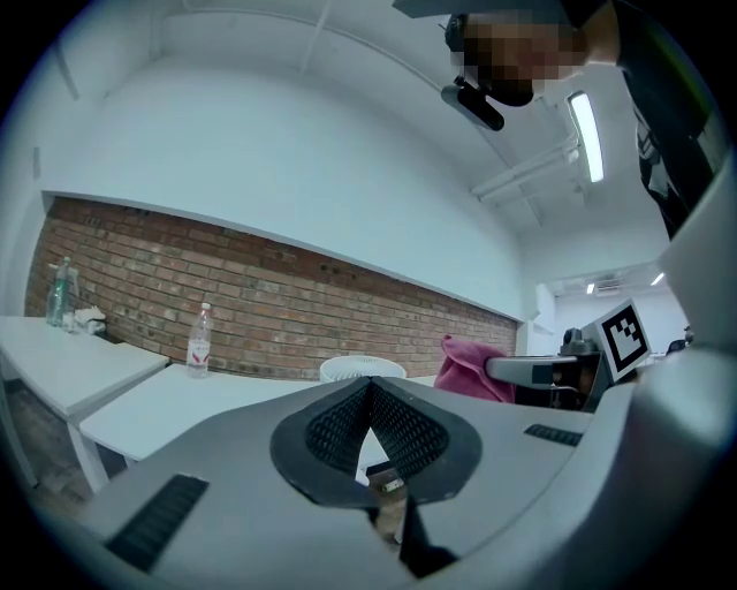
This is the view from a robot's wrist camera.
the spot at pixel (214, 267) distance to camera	0.68 m
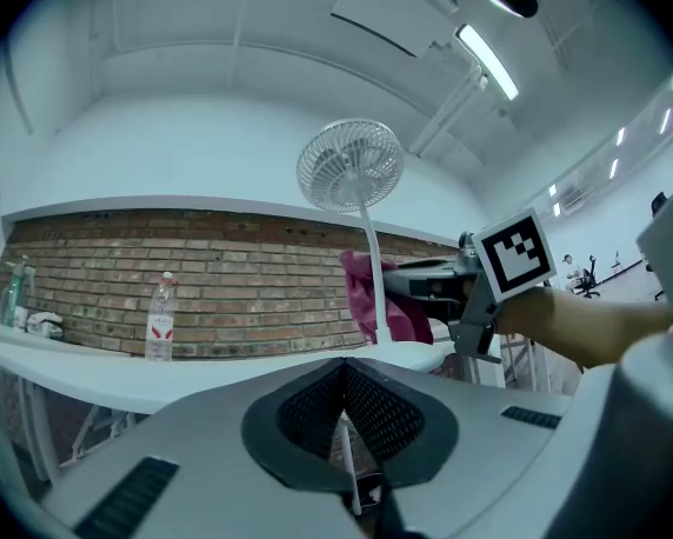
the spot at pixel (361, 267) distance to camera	0.24 m
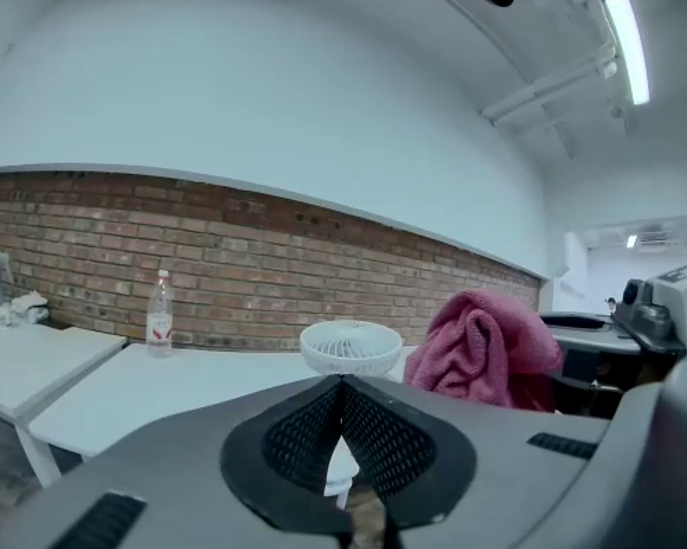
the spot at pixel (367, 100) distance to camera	0.98 m
